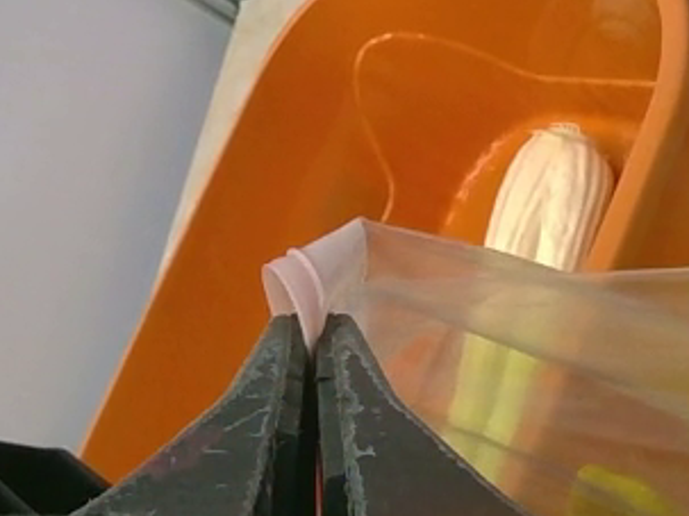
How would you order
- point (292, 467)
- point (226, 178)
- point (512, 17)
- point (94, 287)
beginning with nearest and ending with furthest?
point (292, 467) < point (512, 17) < point (226, 178) < point (94, 287)

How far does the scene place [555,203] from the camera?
465 millimetres

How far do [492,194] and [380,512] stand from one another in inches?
19.56

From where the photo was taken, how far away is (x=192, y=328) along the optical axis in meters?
0.517

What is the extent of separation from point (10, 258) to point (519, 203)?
56.7 cm

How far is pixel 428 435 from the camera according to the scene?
9.8 centimetres

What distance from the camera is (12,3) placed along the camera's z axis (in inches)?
36.26

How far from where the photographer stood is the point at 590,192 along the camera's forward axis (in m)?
0.462

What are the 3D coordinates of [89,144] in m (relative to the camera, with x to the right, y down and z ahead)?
(-0.249, -0.112, 0.954)

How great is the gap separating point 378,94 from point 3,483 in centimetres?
39.2

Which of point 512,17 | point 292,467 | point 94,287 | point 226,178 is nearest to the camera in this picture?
point 292,467

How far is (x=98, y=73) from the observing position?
0.970 metres

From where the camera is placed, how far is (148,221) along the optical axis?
98.5 centimetres

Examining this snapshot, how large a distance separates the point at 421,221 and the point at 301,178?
0.085 m

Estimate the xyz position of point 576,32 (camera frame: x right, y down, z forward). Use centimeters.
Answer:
(10.4, -10.1, 43.4)

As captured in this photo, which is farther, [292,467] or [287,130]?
[287,130]

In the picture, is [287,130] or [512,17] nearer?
[512,17]

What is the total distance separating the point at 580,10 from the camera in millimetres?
411

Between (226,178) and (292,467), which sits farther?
(226,178)

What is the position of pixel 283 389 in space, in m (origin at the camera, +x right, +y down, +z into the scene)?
(-0.007, 0.015, 0.111)

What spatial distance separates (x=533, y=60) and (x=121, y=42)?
0.607m

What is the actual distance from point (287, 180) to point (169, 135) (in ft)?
1.667

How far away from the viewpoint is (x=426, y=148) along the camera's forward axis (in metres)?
0.563
